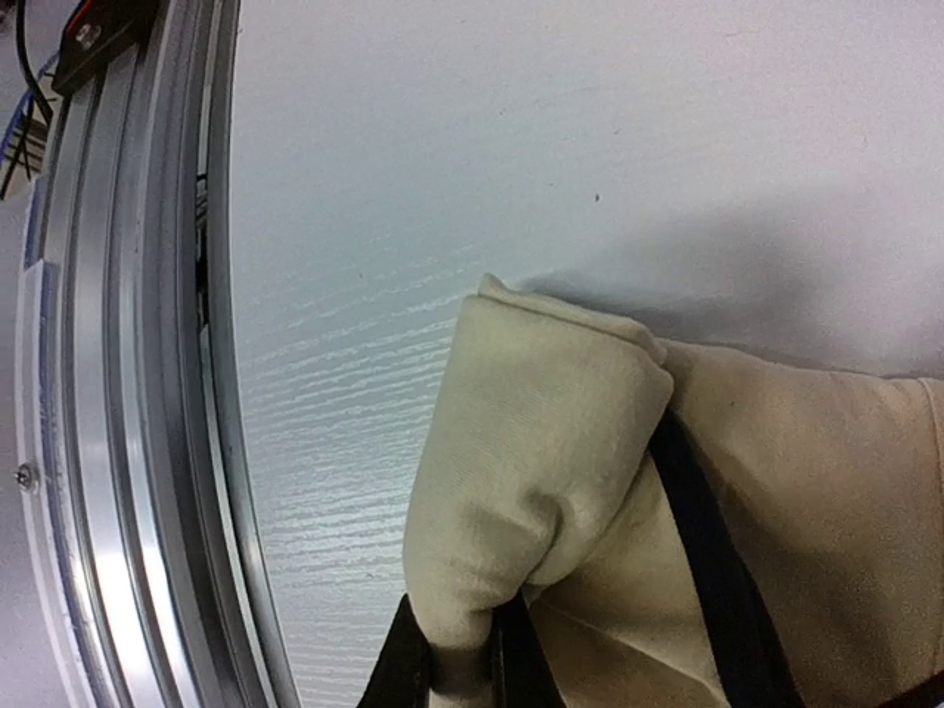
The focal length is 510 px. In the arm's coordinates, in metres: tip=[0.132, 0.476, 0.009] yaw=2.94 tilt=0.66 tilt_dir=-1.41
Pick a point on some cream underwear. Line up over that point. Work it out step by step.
Cream underwear: pixel (590, 443)
Spot straight below the gripper: (458, 613)
Offset right in the picture ≈ 0.027 m
Offset up in the picture ≈ 0.035 m
Picture right, in the arm's axes = (cos(yaw), sin(yaw)) = (cos(2.94), sin(2.94)) = (-0.980, 0.200)
Picture up, in the arm's axes = (-sin(yaw), cos(yaw)) = (-0.200, -0.980)
Move = offset right × picture right + offset up × picture up = 0.027 × (-0.980, 0.200) + 0.035 × (-0.200, -0.980) = (-0.033, -0.029) m
Goal = tip + move = (0.132, 0.476) + (-0.033, -0.029) = (0.099, 0.447) m
Distance to move = √((-0.033)² + (-0.029)²) = 0.044 m
Already lined up (within 0.02 m)? 0.044 ≥ 0.02, so no
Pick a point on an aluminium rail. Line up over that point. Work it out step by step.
Aluminium rail: pixel (133, 443)
Spot straight below the gripper: (458, 613)
Offset right in the picture ≈ -0.102 m
Offset up in the picture ≈ 0.033 m
Picture right, in the arm's axes = (cos(yaw), sin(yaw)) = (cos(2.94), sin(2.94)) = (-0.980, 0.200)
Picture up, in the arm's axes = (-sin(yaw), cos(yaw)) = (-0.200, -0.980)
Move = offset right × picture right + offset up × picture up = -0.102 × (-0.980, 0.200) + 0.033 × (-0.200, -0.980) = (0.093, -0.053) m
Goal = tip + move = (0.132, 0.476) + (0.093, -0.053) = (0.225, 0.423) m
Distance to move = √(0.093² + (-0.053)²) = 0.107 m
Already lined up (within 0.02 m)? 0.107 ≥ 0.02, so no
